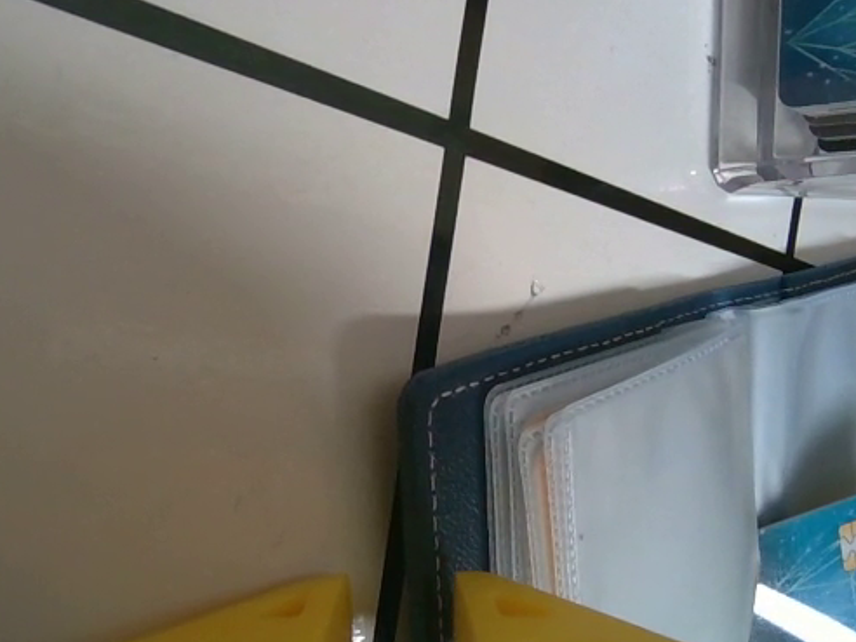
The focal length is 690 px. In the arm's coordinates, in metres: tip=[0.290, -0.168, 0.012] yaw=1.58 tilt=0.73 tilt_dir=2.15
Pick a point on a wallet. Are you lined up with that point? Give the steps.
Wallet: at (621, 488)
Going straight down, the gripper lands at: (402, 602)
Offset right in the picture ~ 0.034 m
Offset up in the picture ~ 0.013 m
Picture right, in the arm's axes = (cos(yaw), sin(yaw)) = (cos(1.58), sin(1.58)) = (-0.009, 1.000)
Picture up, in the arm's axes = (-sin(yaw), cos(yaw)) = (-1.000, -0.009)
Move = offset right * picture right + offset up * picture up = 0.034 * (-0.009, 1.000) + 0.013 * (-1.000, -0.009) = (-0.013, 0.034) m
Goal = tip + move = (0.290, -0.168) + (-0.013, 0.034) = (0.277, -0.134) m
Distance to move = sqrt((-0.013)**2 + 0.034**2) = 0.036 m
Lined up (within 0.02 m)? 0.036 >= 0.02, so no
